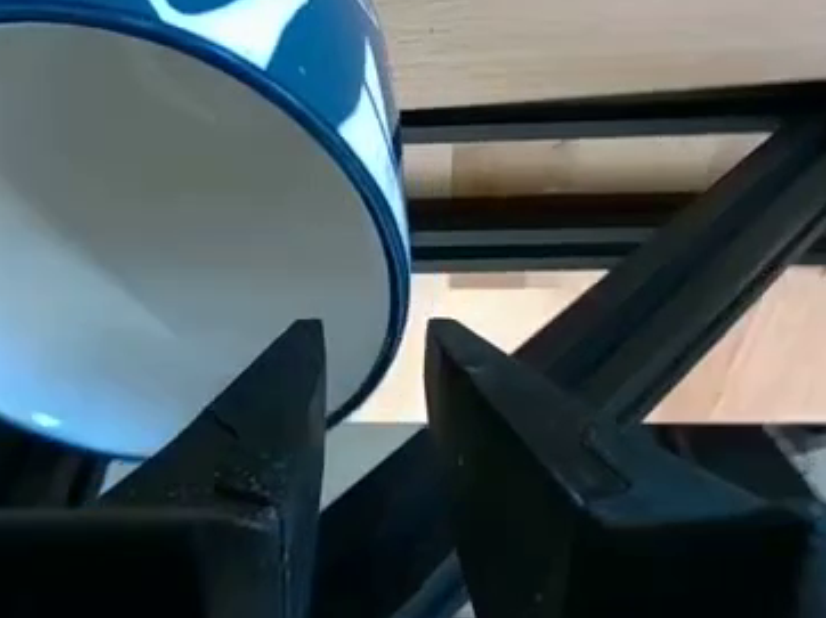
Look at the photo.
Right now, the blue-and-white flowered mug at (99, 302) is 2.4 in from the gripper tips.
